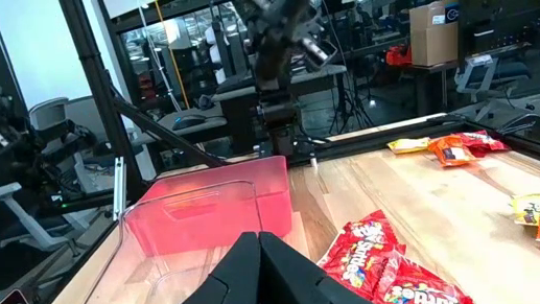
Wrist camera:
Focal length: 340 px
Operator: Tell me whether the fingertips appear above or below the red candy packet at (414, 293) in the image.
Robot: above
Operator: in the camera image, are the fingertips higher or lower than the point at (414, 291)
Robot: higher
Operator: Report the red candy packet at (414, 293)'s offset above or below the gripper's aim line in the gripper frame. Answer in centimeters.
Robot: down: 13.1
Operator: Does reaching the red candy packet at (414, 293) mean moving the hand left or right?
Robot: right
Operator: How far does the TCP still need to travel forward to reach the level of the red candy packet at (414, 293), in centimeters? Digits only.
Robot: 14.5
